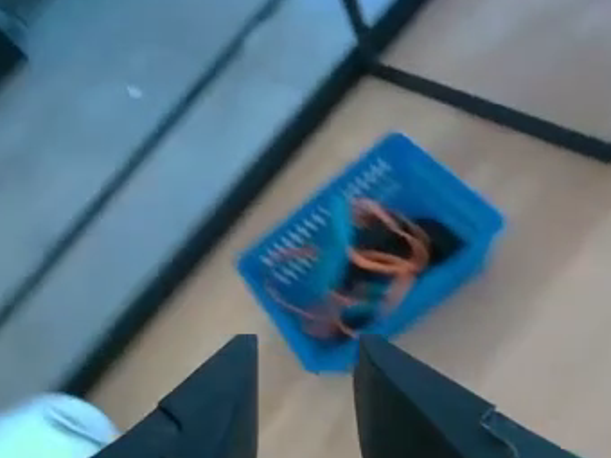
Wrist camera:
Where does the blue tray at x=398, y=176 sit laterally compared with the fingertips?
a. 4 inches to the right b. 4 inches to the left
a
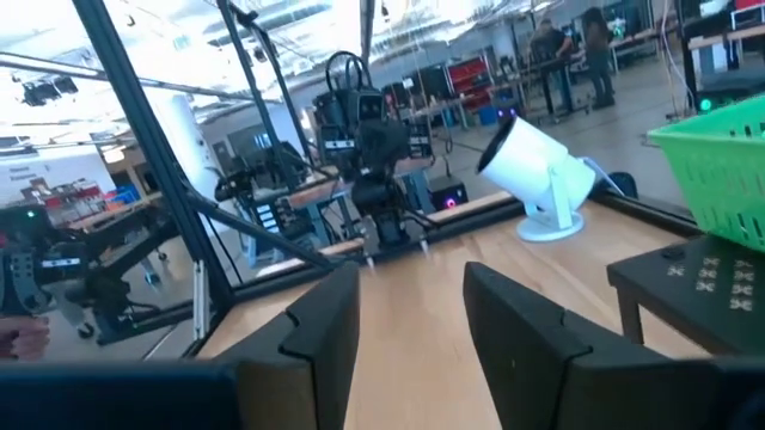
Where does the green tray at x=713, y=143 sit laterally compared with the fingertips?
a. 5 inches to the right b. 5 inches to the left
a
